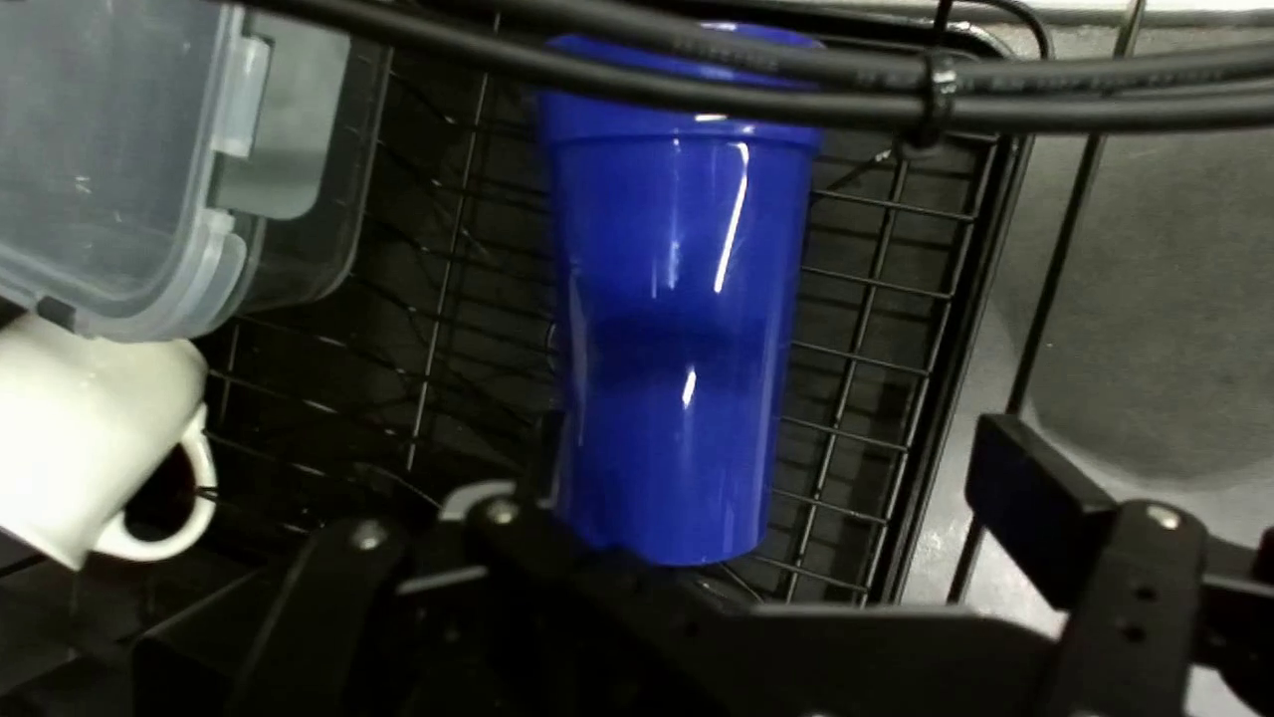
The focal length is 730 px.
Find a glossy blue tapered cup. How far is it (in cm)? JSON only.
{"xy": [681, 300], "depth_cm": 20.9}
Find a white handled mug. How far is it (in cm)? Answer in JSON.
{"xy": [90, 428], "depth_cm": 29.1}
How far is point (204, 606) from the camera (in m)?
0.24
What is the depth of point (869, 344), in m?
0.27
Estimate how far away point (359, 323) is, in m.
0.34
